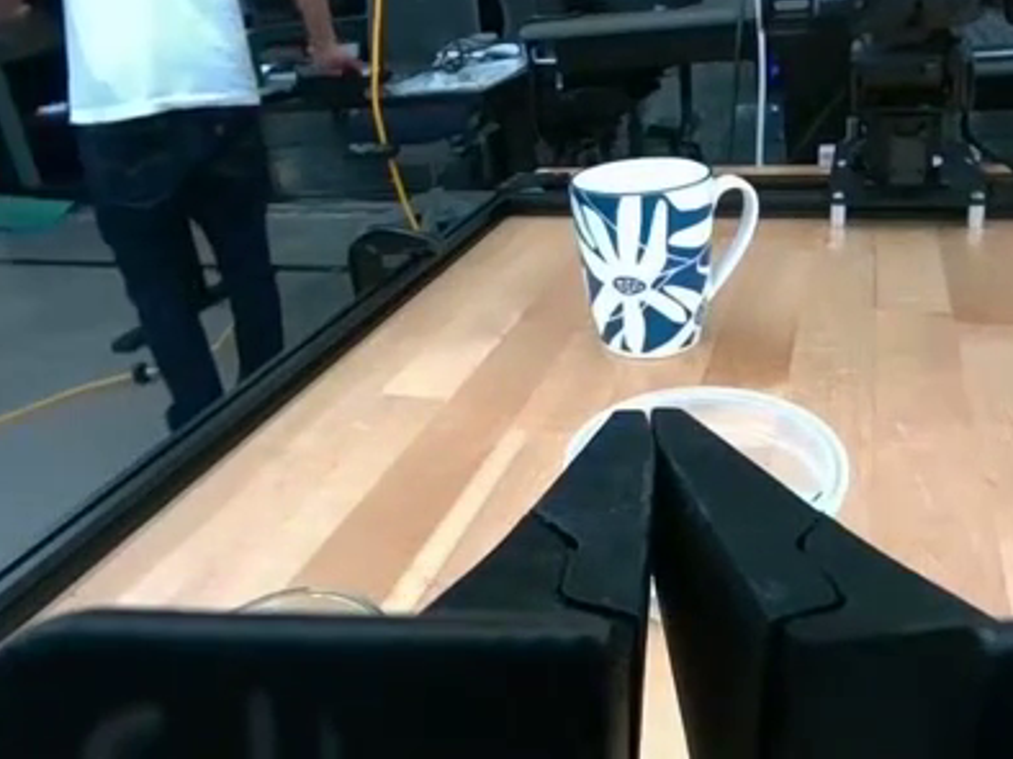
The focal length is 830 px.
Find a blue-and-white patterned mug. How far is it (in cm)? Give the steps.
Position in the image: (644, 256)
Edges: (664, 158), (664, 356)
Span in the image = 356 - 158 = 198 px
Actual span: about 12.1 cm
Distance = focal length * actual span / span in the image = 830 * 12.1 / 198 = 50.7 cm
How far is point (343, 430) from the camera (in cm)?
46.5
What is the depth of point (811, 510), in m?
0.076
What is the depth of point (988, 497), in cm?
35.1
